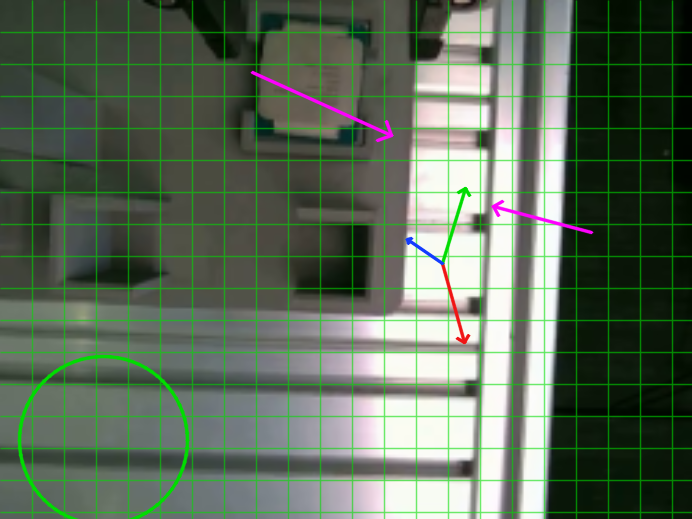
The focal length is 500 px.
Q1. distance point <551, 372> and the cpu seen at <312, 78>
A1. 0.177 m.

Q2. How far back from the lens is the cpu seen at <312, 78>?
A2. 0.208 m.

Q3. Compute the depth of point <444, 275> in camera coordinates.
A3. 0.238 m.

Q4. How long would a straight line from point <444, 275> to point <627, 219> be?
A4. 1.021 m.

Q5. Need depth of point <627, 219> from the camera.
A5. 1.077 m.

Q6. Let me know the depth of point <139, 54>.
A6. 0.223 m.

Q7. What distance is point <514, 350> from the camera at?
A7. 0.244 m.

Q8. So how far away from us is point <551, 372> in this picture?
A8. 0.241 m.

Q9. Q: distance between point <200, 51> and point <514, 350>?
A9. 0.205 m.

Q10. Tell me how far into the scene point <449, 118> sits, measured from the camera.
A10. 0.233 m.

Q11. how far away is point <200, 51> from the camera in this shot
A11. 0.223 m.

